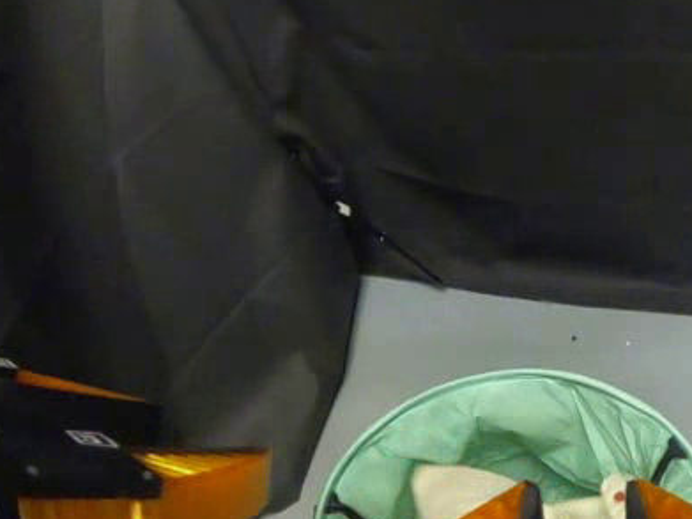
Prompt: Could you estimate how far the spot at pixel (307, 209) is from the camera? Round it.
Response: 44 in

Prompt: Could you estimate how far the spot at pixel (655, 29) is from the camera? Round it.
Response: 24 in

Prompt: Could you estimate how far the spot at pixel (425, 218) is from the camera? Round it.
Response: 41 in

